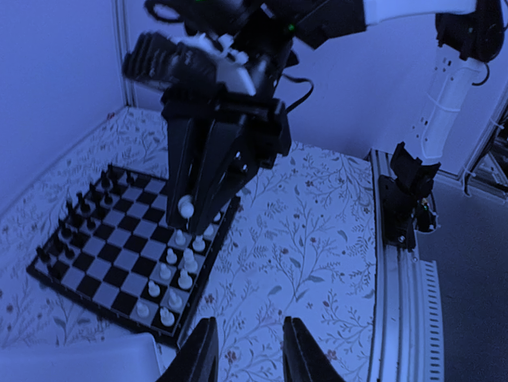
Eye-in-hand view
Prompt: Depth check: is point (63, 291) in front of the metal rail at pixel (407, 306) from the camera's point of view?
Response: Yes.

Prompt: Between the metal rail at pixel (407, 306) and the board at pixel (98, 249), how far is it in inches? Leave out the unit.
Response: 19.4

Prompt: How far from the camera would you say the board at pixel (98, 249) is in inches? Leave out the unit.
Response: 14.8

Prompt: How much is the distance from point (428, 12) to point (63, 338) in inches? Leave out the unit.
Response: 24.1

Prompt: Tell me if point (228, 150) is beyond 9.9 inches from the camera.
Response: No.

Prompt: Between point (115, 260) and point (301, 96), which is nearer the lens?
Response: point (115, 260)

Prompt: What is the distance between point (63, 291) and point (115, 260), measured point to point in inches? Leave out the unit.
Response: 3.8

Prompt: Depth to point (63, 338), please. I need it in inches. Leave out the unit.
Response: 11.1

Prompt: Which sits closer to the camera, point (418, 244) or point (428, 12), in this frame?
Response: point (428, 12)

